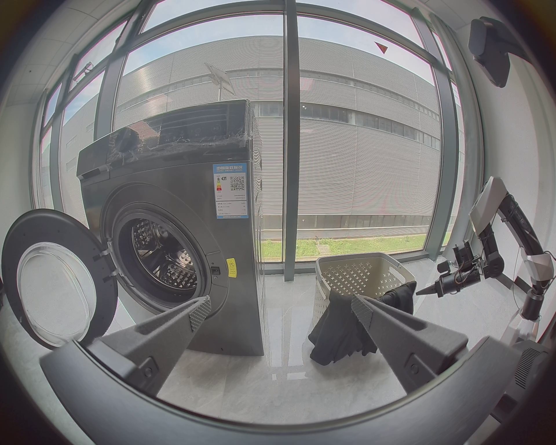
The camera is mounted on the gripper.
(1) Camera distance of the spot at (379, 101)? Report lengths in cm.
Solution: I'd say 73.6 cm.
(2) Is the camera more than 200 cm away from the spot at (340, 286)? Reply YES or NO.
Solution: NO
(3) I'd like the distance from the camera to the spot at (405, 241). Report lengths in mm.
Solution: Looks like 1143 mm.
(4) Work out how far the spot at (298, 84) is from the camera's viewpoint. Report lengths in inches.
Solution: Maybe 24.5 in.
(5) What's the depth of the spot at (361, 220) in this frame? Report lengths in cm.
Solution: Around 104.7 cm.
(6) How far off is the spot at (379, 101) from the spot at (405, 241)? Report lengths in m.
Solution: roughly 1.195 m
